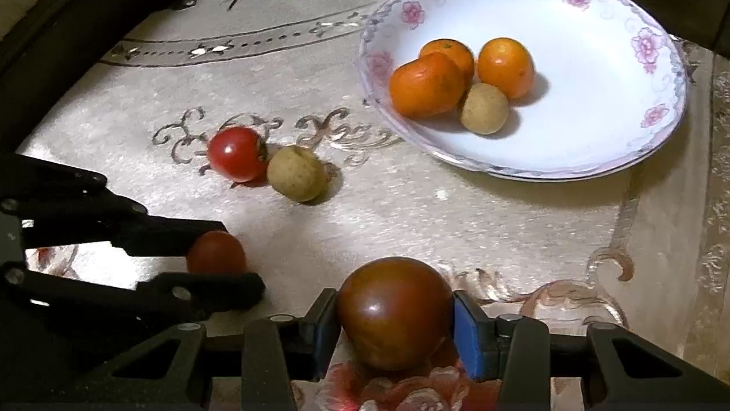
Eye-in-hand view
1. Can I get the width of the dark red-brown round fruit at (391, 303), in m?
0.035 meters
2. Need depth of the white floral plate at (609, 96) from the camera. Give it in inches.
8.4 inches
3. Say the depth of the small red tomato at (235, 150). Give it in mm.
204 millimeters
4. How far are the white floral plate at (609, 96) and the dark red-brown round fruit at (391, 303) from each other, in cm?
17.3 centimeters
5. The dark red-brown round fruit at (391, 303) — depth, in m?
0.121 meters
